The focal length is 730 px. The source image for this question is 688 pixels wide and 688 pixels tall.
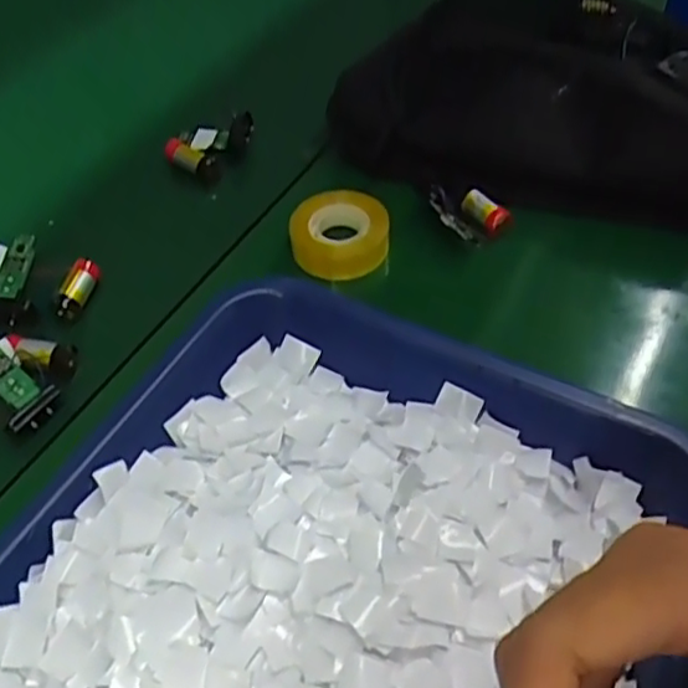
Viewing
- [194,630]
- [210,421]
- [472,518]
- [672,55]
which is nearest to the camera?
[194,630]

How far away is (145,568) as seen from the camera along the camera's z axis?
28.5 cm

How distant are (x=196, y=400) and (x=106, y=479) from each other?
0.187 ft

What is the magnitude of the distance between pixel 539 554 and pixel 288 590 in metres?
0.102

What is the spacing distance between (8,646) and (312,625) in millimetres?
116

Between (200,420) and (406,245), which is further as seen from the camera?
(406,245)

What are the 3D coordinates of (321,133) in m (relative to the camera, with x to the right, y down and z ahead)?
(-0.015, -0.139, 0.479)

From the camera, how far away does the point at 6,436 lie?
0.357 metres

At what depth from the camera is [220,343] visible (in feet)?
1.179

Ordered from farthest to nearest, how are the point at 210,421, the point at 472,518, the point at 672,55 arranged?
the point at 672,55 > the point at 210,421 > the point at 472,518

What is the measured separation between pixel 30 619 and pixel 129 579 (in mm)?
39

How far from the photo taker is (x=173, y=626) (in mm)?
270

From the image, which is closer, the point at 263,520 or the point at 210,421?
the point at 263,520

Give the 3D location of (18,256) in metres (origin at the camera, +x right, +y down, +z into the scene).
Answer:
(-0.183, -0.049, 0.408)

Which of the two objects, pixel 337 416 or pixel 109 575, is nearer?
pixel 109 575

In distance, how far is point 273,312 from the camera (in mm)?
372

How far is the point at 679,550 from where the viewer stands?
17.2cm

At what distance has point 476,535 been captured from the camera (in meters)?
0.299

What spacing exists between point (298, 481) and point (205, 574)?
2.10 inches

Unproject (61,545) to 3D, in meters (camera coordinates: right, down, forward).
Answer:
(-0.114, 0.082, 0.294)

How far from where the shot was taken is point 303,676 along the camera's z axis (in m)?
0.260

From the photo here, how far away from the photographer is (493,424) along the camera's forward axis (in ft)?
1.094

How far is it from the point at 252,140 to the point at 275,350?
0.196m
